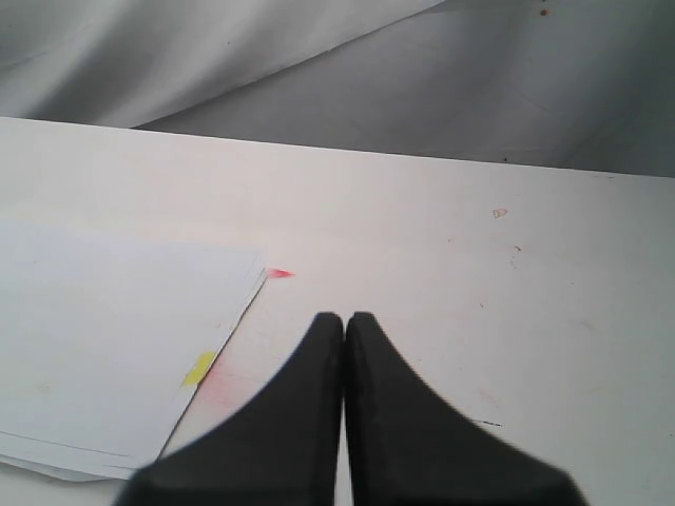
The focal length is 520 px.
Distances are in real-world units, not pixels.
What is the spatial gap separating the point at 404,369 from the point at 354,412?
0.011 meters

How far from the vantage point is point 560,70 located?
2.760ft

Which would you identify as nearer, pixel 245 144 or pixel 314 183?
pixel 314 183

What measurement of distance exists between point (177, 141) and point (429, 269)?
1.393ft

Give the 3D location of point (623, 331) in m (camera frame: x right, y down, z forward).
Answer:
(0.217, 0.075, 0.397)

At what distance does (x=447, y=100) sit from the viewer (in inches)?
35.92

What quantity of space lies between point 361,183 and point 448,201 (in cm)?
10.4

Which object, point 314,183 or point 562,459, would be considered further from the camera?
point 314,183

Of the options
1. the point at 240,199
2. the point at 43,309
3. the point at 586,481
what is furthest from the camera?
the point at 240,199

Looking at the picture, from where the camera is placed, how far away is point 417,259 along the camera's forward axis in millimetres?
476

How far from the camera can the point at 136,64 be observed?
994mm

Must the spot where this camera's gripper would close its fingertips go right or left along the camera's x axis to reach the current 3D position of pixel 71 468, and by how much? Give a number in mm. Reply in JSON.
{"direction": "left", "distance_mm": 151}

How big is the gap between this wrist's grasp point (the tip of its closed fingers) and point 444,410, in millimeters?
47

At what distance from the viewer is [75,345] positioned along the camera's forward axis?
0.378m

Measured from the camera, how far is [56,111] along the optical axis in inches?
42.41

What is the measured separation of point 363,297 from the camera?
42.9 centimetres

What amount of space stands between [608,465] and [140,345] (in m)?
0.312

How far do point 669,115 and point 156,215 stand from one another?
793mm

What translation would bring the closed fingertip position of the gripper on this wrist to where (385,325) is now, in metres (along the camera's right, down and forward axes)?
(0.036, 0.038, 0.280)

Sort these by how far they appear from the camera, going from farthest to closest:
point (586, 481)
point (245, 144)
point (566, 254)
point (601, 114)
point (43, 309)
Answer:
point (601, 114)
point (245, 144)
point (566, 254)
point (43, 309)
point (586, 481)

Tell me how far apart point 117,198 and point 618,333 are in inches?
19.58

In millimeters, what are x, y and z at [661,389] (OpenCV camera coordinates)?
(217, 105, 350)

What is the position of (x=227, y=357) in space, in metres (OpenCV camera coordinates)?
(-0.077, 0.089, 0.369)

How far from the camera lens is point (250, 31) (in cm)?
91.5

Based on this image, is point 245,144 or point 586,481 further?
point 245,144

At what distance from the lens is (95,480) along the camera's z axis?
289 millimetres

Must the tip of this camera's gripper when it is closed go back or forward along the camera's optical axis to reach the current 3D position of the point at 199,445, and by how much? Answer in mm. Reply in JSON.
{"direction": "back", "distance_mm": 56}
